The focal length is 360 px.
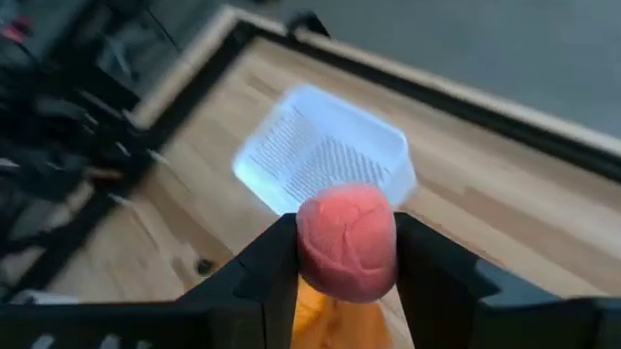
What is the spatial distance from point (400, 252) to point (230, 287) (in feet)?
0.155

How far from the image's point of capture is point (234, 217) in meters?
0.546

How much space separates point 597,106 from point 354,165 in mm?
1177

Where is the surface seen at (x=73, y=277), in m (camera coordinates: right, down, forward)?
(-0.433, 0.189, 0.664)

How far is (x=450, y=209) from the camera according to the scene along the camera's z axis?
15.70 inches

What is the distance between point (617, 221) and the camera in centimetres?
32.4

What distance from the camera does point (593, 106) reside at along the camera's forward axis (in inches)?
47.07

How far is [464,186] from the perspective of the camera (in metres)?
0.403

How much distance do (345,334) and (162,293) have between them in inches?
12.07

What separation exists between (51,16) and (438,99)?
1.120m

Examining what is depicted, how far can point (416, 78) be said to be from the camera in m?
0.483

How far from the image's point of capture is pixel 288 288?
3.28 inches

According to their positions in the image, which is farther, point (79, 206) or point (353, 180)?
point (79, 206)

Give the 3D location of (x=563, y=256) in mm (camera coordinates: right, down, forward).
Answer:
(236, 77, 331)

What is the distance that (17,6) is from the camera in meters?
1.233

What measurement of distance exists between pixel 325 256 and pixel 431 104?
41.9 centimetres

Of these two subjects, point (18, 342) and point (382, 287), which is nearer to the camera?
point (18, 342)

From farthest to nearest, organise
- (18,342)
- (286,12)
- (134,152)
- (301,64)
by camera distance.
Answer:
1. (286,12)
2. (134,152)
3. (301,64)
4. (18,342)

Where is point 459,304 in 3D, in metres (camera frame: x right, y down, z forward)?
(0.027, 0.023, 0.065)

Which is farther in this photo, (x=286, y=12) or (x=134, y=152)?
(x=286, y=12)

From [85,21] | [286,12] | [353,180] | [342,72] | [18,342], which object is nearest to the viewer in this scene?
[18,342]

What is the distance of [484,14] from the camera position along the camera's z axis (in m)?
1.568

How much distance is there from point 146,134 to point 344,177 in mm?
457
